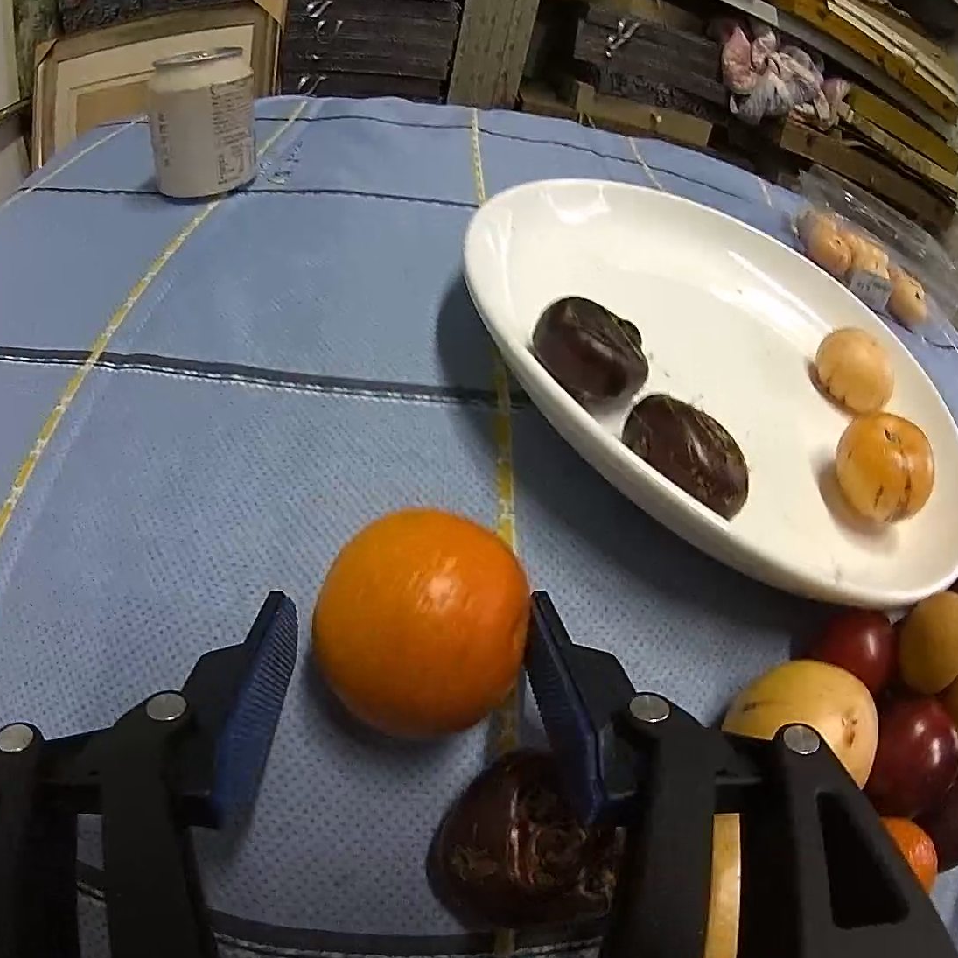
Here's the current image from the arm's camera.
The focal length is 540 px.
How broad is the orange at 421,622 (centimetres)? Just the number.
4.2

So how far is the white jar at 201,125 from the dark wrinkled fruit at 521,837 (centimetres)? Just the number.
33.3

closer to camera: the white jar at 201,125 or the dark wrinkled fruit at 521,837?
dark wrinkled fruit

When you look at this picture and think about how far things are from the camera, which would you say is nearer, the white oval plate at 583,222 or the orange at 421,622?
orange

